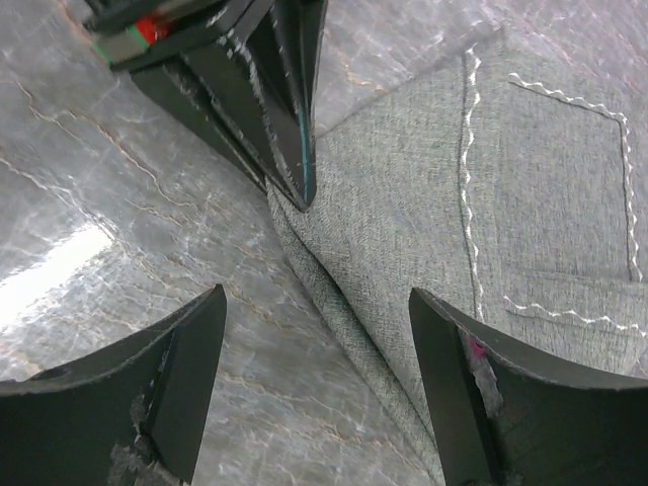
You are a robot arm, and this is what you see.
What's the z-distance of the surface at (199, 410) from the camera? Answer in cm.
11.8 cm
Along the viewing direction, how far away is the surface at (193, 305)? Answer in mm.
126 mm
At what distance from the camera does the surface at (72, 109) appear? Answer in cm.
17.8 cm
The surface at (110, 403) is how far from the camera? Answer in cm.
6.9 cm
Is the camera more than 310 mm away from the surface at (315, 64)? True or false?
false
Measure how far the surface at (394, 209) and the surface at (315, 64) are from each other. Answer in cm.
9.2 cm
